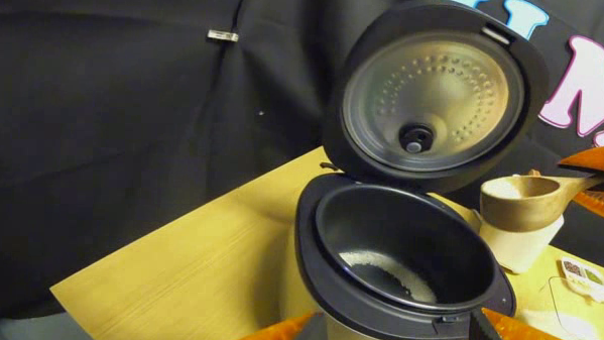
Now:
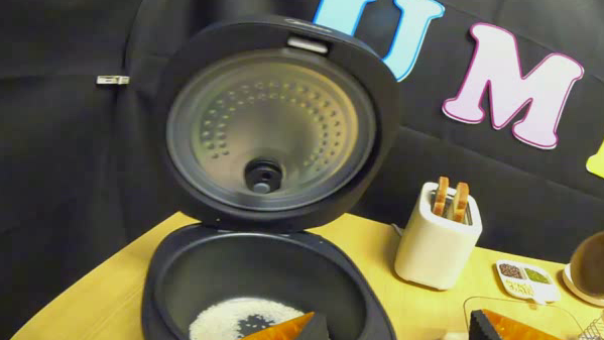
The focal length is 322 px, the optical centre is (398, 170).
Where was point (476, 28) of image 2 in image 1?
[574, 40]
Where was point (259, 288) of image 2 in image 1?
[388, 241]
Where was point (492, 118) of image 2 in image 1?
[578, 125]
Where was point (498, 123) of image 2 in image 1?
[582, 131]
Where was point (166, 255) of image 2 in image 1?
[319, 195]
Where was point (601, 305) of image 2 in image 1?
out of view
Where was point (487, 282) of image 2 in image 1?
[552, 275]
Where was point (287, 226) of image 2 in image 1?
[417, 187]
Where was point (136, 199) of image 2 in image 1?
[222, 152]
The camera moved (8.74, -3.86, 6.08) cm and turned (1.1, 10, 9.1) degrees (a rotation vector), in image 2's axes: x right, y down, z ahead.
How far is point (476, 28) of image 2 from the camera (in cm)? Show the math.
In image 1: (574, 40)
Lens distortion: too large to triangulate
Depth by eye ~ 74.6 cm
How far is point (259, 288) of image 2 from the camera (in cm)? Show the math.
In image 1: (388, 241)
Lens distortion: too large to triangulate
Depth by eye ~ 33.6 cm
